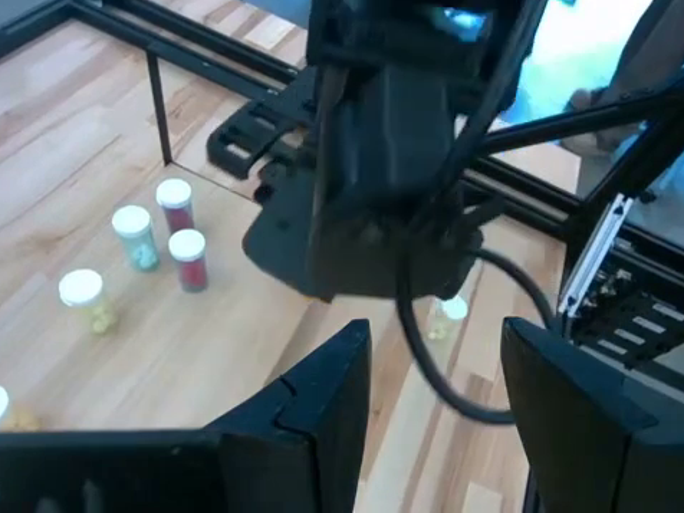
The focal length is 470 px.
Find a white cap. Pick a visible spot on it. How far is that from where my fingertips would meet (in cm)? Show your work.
Where the fingertips would meet: at (437, 340), depth ≈ 11.0 cm
White cap: at (186, 240), depth ≈ 36.1 cm
Ahead = object depth − fingertip depth = 36.1 − 11.0 = 25.1 cm
Right of the fingertips ≈ -17.2 cm
Down from the fingertips ≈ -3.3 cm
Distance = √(ahead² + right² + down²) = √(25.1² + (-17.2)² + (-3.3)²) = 30.6 cm
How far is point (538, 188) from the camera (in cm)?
62.8
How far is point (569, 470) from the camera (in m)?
0.075
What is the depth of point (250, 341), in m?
0.395
